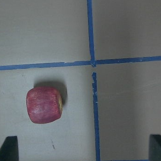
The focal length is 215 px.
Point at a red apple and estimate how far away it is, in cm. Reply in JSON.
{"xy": [44, 105], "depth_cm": 42.3}
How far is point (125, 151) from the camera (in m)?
0.501
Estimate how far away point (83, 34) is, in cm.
46.8
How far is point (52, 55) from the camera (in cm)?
47.8
